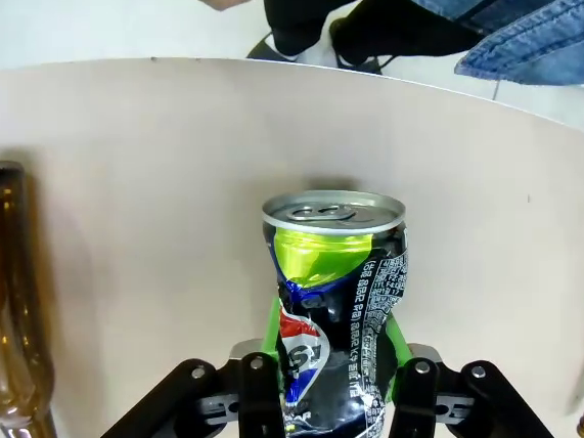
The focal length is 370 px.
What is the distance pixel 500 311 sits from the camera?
0.183m

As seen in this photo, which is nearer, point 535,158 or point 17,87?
point 17,87

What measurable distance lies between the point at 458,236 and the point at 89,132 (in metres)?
0.175

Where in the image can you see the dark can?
[335, 289]

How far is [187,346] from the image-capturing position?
0.541 feet

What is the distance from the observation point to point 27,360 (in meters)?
0.132

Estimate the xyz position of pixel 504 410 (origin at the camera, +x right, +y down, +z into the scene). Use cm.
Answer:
(5.8, 5.2, 8.0)

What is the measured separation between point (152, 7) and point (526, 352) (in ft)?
2.673

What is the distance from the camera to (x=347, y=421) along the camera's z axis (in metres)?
0.123

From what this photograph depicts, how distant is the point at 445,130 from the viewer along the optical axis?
15.5 cm

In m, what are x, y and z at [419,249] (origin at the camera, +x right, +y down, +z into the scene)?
(0.060, 0.014, 0.167)

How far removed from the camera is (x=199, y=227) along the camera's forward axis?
153mm

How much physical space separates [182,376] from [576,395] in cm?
31.3

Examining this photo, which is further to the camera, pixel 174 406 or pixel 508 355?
pixel 508 355

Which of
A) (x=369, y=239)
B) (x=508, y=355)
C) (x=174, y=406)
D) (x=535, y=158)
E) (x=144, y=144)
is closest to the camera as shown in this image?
(x=174, y=406)

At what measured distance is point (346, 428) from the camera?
123 millimetres

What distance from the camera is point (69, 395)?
0.165 meters

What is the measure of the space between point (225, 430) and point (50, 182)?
156 mm
